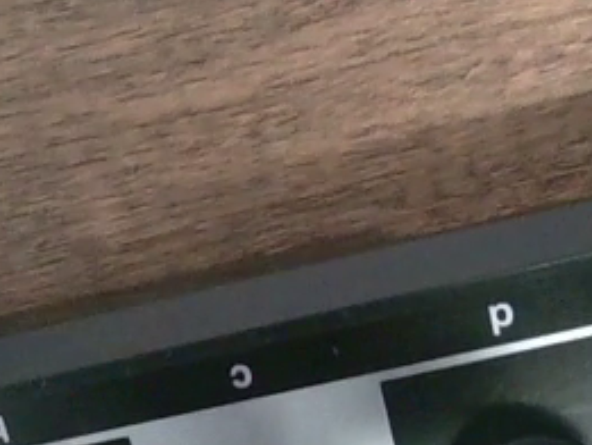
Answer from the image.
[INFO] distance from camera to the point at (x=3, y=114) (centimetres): 12.1
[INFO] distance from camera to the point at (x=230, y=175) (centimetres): 12.1
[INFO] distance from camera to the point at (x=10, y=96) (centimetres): 12.1
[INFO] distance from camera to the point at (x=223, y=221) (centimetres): 12.1
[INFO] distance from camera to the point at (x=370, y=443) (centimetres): 10.7
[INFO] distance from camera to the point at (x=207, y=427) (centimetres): 10.8
